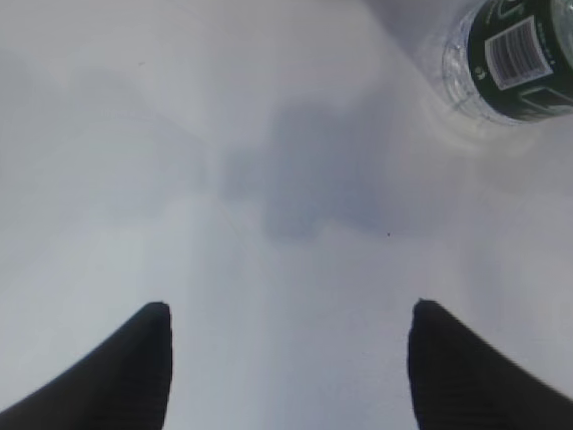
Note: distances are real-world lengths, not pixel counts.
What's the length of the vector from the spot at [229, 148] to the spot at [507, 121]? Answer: 13cm
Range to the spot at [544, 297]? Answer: 26cm
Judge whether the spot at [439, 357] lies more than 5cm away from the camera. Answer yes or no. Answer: yes
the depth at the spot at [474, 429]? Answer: 9cm
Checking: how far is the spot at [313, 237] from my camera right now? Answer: 24cm
